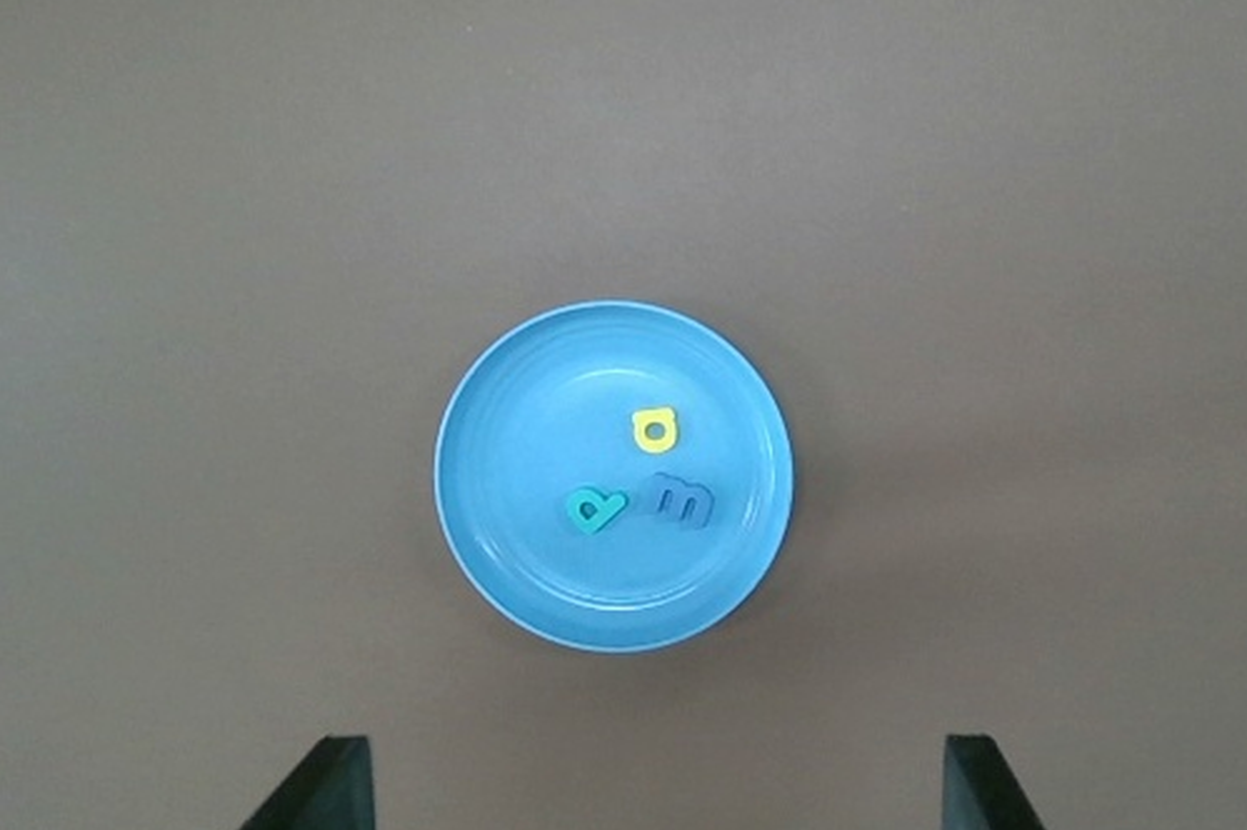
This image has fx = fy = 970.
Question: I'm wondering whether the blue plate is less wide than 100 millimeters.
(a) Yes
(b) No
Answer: (b)

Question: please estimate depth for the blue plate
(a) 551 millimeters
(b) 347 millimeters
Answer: (a)

